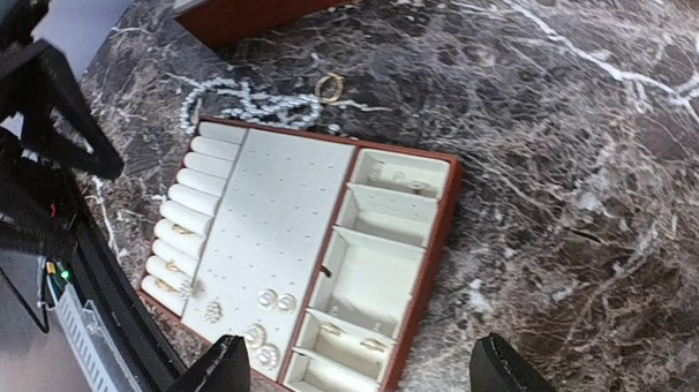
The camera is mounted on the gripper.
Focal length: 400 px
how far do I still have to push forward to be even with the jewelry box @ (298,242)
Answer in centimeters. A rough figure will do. The jewelry box @ (298,242) is 12cm ahead.
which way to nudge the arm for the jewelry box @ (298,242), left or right The answer is left.
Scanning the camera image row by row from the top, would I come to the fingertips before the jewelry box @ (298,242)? No.
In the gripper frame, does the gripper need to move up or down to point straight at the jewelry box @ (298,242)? Move the gripper down.
